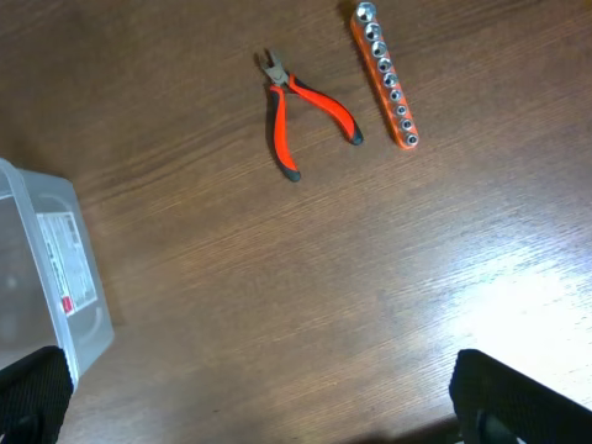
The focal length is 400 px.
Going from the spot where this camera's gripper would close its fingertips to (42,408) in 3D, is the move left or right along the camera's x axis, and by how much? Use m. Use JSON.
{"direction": "left", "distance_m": 0.044}

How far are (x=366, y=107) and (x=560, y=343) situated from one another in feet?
0.89

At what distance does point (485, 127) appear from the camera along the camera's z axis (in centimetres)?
35.6

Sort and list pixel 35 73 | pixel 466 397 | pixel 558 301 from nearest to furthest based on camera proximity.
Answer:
pixel 466 397 → pixel 35 73 → pixel 558 301

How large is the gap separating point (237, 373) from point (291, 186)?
0.18 metres

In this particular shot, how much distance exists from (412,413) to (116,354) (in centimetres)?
28.8

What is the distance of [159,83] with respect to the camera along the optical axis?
1.140 feet

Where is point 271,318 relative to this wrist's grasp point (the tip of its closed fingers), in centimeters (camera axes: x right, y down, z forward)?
(-1.4, 5.6, 27.9)

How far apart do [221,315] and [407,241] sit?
183 mm

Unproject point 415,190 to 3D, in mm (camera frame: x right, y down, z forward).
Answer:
(103, -28, 362)

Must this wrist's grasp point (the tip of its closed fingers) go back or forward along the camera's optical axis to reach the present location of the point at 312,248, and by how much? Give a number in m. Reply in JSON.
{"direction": "forward", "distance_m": 0.272}

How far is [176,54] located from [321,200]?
0.18 m

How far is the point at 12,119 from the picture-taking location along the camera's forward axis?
34.9cm

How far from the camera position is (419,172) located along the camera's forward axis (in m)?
0.36

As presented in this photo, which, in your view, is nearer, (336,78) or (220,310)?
(336,78)

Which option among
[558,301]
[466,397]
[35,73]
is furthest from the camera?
[558,301]

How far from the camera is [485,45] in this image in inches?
13.72

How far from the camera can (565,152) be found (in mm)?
360

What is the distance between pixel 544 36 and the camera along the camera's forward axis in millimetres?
348

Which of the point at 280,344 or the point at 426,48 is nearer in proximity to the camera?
the point at 426,48

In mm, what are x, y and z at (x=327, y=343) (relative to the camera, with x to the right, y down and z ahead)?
(28, 113, 377)

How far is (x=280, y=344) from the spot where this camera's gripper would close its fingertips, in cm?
29.4

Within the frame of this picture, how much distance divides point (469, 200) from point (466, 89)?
94 mm

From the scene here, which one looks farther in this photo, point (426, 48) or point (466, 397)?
point (426, 48)

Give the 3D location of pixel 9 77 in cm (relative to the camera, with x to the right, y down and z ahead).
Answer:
(-26.7, -13.5, 34.5)

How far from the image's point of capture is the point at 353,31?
0.34m

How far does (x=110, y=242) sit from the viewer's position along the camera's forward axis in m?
0.36
